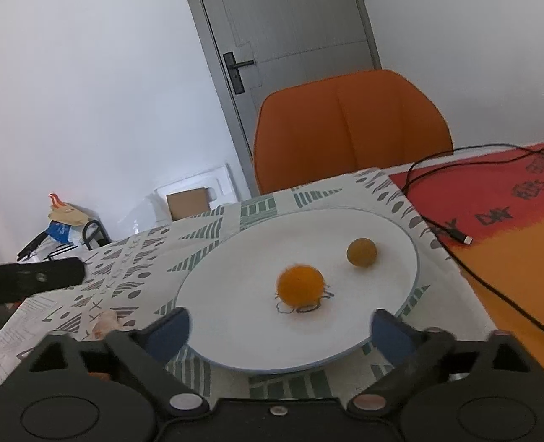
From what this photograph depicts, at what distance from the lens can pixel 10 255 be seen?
1.91m

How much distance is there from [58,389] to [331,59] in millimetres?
1727

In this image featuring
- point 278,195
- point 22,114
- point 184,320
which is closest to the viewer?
point 184,320

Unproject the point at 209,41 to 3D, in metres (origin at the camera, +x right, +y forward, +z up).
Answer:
(-0.330, 1.423, 0.942)

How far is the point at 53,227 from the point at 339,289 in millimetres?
1976

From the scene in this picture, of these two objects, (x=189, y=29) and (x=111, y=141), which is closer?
(x=189, y=29)

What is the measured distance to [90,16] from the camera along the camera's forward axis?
51.30 inches

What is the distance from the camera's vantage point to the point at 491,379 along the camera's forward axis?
0.171ft

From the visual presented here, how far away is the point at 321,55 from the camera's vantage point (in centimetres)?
147.5

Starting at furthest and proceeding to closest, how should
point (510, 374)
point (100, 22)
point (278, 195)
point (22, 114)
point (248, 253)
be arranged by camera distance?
point (22, 114), point (100, 22), point (278, 195), point (248, 253), point (510, 374)

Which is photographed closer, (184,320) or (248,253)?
(184,320)

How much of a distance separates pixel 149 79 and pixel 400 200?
63.37 inches

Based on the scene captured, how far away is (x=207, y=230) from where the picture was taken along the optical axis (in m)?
0.46

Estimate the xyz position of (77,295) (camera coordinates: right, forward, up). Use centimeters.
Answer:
(-30.2, 40.8, -11.1)

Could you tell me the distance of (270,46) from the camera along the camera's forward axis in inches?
57.20

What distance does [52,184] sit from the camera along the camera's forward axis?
1.70 m

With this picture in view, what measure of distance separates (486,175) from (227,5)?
1.53 meters

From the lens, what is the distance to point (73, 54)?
1.39m

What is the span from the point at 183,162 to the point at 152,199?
0.27 metres

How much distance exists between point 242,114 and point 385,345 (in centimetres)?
162.5

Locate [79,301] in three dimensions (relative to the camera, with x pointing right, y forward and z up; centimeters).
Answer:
(-28.1, 38.4, -11.3)

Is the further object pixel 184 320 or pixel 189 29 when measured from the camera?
pixel 189 29

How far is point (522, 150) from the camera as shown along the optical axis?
16.51 inches
